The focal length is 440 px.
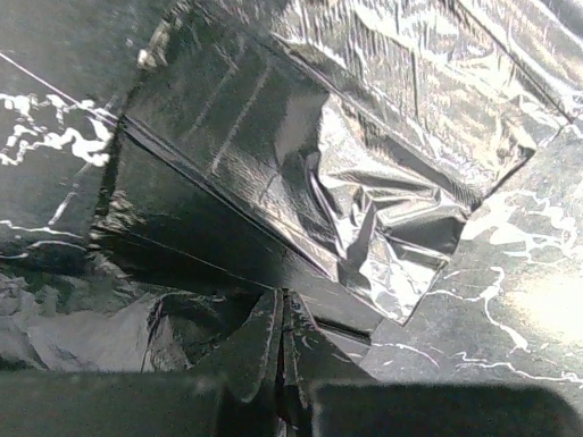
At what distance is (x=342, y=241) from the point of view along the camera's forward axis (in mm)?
158

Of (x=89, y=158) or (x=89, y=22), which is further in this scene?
(x=89, y=158)

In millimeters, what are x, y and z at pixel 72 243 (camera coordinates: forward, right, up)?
(165, -82, -9)

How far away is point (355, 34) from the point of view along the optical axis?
0.418 ft

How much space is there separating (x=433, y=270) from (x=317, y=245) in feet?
0.154

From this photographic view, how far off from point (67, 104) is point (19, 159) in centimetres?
2.8

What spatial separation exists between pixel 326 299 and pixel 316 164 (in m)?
0.058

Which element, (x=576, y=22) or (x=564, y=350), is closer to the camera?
(x=576, y=22)

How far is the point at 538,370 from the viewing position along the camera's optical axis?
7.86 inches

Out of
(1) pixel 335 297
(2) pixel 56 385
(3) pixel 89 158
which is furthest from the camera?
(1) pixel 335 297

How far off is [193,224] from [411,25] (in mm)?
95

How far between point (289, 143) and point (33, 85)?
0.080 meters

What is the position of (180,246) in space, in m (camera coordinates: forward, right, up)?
(0.164, -0.041, -0.011)

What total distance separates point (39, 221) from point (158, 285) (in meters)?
0.049

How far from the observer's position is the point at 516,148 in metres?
0.144

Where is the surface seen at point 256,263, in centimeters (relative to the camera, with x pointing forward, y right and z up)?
(16.8, -1.3, -1.7)

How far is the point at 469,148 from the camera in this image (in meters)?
0.144

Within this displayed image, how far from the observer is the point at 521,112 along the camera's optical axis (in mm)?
138

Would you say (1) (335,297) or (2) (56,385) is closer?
(2) (56,385)

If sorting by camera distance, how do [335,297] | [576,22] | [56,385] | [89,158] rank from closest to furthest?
[56,385]
[576,22]
[89,158]
[335,297]

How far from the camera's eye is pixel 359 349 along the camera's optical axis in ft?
0.626

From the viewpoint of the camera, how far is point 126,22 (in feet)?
0.414

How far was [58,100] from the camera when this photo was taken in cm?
13.7
